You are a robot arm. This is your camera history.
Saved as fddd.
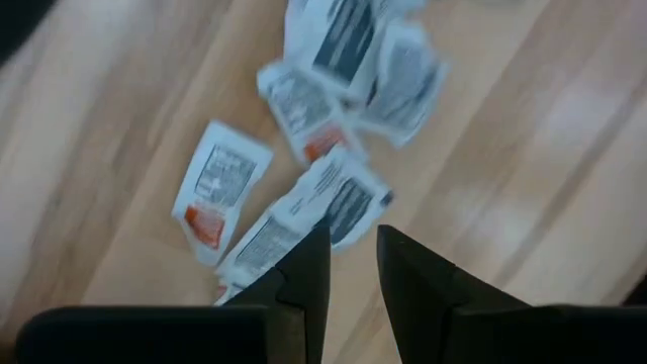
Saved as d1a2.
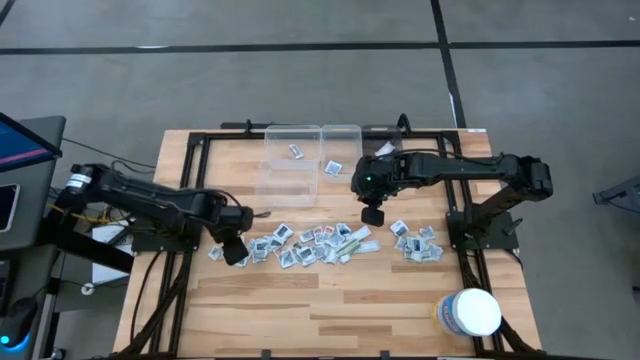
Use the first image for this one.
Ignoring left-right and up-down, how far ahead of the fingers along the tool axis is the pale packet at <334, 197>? 0.060 meters
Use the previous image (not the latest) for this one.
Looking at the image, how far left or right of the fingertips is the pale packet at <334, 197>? 0.006 meters to the left
